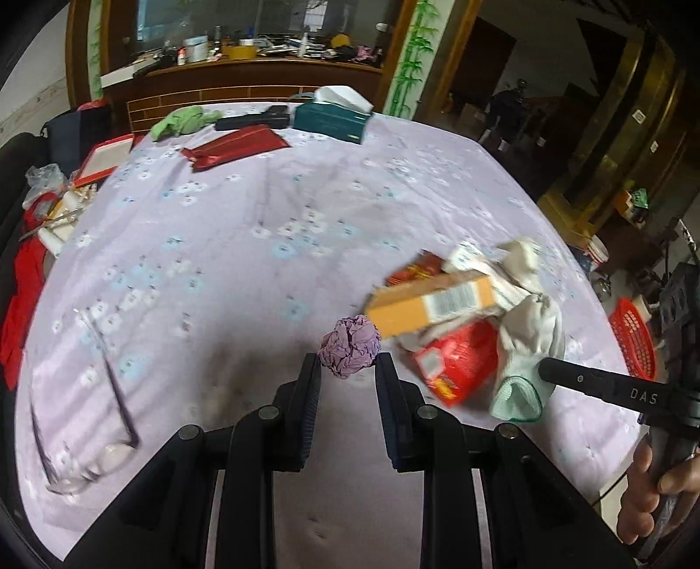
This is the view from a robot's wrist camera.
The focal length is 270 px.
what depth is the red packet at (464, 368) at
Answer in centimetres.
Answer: 21.1
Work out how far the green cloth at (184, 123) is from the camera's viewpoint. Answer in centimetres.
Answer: 36.9
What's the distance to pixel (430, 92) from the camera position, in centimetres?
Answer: 94.1
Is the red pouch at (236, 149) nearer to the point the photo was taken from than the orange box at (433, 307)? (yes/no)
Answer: no
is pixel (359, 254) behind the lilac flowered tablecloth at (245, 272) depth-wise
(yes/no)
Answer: yes
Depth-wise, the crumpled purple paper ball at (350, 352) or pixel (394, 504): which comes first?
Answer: crumpled purple paper ball at (350, 352)
